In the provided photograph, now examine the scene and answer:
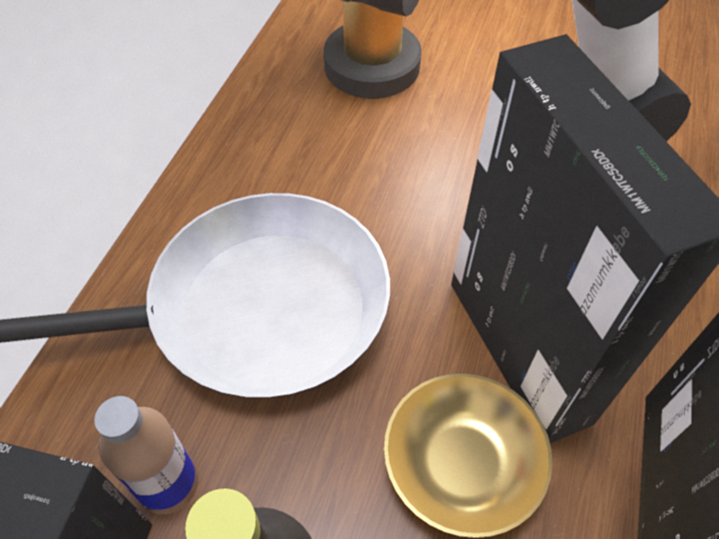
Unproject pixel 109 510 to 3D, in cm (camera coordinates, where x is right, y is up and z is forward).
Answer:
(-18.2, -17.5, 48.7)

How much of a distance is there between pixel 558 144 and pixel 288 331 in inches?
13.76

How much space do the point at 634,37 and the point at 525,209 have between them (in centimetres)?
16.9

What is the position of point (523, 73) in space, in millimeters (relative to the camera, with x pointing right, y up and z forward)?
(112, 134, 459)

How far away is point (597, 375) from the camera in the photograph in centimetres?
50.2

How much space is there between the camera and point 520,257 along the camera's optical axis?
0.54 m

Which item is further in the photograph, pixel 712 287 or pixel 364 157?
pixel 364 157

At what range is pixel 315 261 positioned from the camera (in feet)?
2.40

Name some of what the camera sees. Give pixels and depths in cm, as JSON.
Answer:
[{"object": "box", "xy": [576, 234], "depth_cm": 45.3}, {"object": "pan", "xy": [252, 297], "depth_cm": 70.6}, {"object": "bowl", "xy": [468, 455], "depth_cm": 61.1}, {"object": "bottle", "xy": [146, 455], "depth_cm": 49.2}]

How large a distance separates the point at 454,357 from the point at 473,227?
13.9cm

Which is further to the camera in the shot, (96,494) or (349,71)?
(349,71)

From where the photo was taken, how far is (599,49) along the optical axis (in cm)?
55.0

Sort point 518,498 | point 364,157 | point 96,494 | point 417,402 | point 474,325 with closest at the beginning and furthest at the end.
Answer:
point 96,494 < point 518,498 < point 417,402 < point 474,325 < point 364,157

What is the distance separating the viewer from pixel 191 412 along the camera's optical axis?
0.64 m

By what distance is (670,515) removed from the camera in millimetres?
401

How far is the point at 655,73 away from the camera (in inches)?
23.36

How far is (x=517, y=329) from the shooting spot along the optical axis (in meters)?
0.59

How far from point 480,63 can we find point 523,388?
1.648ft
